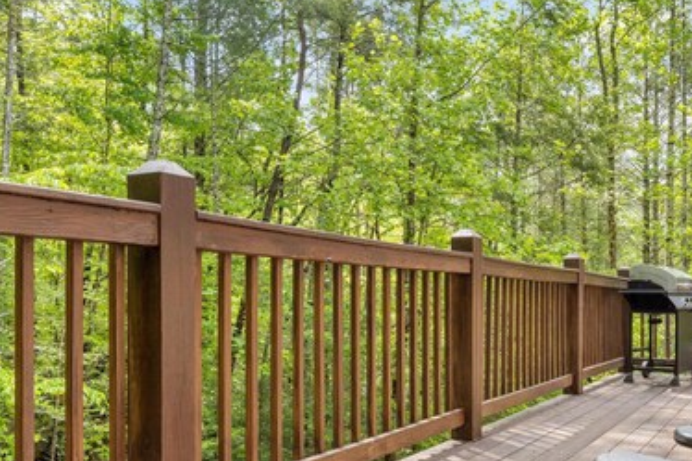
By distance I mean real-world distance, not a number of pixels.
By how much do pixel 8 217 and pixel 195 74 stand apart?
35.6 ft

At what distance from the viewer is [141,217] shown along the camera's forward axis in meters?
2.11

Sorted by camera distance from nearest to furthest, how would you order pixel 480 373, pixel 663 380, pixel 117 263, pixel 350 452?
pixel 117 263 < pixel 350 452 < pixel 480 373 < pixel 663 380

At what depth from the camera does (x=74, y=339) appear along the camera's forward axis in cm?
196

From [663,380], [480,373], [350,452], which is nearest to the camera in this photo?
[350,452]

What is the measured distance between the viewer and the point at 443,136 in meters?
11.9

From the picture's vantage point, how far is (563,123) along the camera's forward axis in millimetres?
14745

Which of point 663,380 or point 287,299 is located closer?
point 663,380

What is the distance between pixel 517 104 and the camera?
14489mm

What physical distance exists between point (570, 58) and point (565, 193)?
286cm

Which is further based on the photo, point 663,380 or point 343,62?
point 343,62

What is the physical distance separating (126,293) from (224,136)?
1011 centimetres

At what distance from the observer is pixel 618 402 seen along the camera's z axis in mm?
5580

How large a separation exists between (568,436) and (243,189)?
955 centimetres

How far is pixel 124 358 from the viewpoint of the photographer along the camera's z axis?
2117mm

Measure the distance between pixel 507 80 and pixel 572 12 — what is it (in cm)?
167

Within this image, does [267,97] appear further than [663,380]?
Yes

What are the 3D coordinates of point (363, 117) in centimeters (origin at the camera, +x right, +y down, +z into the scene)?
(30, -177, 1167)

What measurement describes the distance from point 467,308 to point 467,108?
8.49 metres

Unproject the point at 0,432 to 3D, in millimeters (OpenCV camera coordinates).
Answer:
(-3383, 1998, 7457)

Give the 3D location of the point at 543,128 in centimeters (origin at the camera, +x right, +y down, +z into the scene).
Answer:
(404, -208, 1481)

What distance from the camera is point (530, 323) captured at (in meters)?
5.10

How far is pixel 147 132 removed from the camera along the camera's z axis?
11559 millimetres
